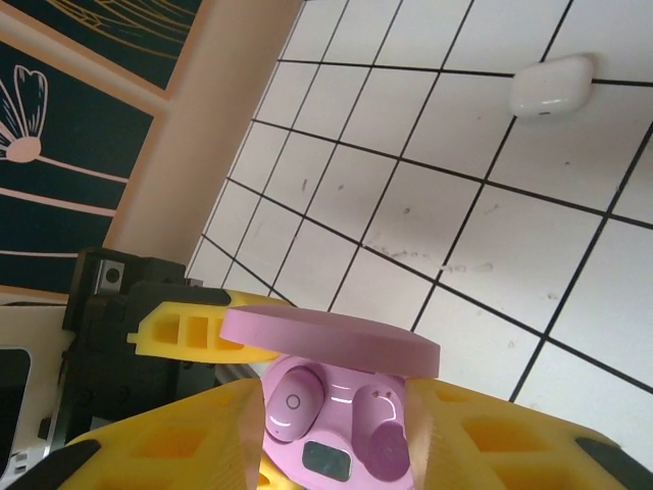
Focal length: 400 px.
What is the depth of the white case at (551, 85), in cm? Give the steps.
Actual size ~ 4.6 cm
Endpoints: (547, 62), (558, 116)
Size in the image = sqrt((558 - 547)**2 + (116 - 62)**2) = 55 px
Depth = focal length * actual size / size in the image = 400 * 4.6 / 55 = 33.5 cm
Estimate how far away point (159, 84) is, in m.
0.606
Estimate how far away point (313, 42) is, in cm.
57.8
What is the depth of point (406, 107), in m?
0.437
